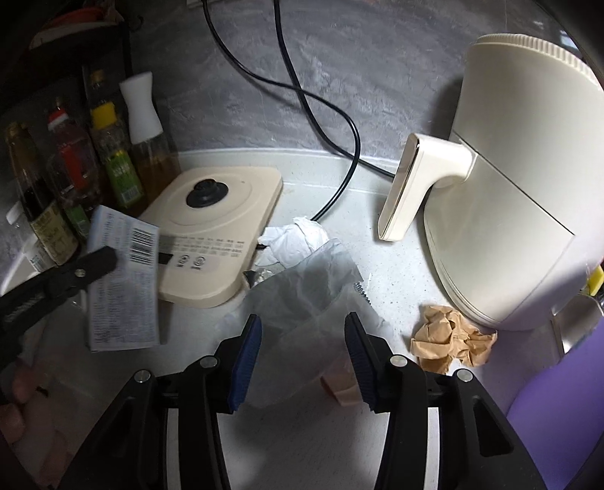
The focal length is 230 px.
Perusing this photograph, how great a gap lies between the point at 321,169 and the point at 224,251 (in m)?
0.19

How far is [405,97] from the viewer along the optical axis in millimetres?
222

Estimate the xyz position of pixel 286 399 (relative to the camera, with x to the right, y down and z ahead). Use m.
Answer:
(-0.011, 0.102, 0.145)

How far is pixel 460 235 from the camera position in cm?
17.0

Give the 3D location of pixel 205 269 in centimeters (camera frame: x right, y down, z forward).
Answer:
(-8.5, 1.0, 19.1)

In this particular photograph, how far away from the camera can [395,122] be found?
0.830 feet

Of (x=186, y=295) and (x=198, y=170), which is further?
(x=198, y=170)

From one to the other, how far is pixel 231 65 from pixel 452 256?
34.8cm

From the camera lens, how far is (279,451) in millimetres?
117

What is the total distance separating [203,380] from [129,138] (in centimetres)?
34.5

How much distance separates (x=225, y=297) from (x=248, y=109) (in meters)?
0.26

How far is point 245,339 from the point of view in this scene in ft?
0.30

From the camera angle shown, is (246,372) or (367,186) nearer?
(246,372)

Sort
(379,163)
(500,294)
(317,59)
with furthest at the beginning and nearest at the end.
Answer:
(379,163)
(317,59)
(500,294)

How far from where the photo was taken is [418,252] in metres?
0.24

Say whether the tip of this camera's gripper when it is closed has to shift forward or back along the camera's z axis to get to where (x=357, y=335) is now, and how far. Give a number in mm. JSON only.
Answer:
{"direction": "back", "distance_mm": 32}

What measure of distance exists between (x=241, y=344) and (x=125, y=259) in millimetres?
129

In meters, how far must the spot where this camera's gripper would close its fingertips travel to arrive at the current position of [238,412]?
0.09

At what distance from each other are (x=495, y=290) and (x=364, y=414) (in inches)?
5.62

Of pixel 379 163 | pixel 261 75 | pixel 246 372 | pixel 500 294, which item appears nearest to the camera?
pixel 246 372

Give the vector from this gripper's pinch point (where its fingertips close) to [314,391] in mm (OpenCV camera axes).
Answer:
(8, 61, 20)

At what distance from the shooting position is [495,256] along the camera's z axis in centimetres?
13.2

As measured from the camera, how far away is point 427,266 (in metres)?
0.23

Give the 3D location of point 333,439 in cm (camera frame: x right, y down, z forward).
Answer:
(2.2, 12.6, 12.3)

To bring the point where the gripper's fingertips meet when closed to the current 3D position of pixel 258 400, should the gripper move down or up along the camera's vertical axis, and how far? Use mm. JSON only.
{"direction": "down", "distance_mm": 66}

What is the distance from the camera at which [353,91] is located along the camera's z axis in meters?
0.23
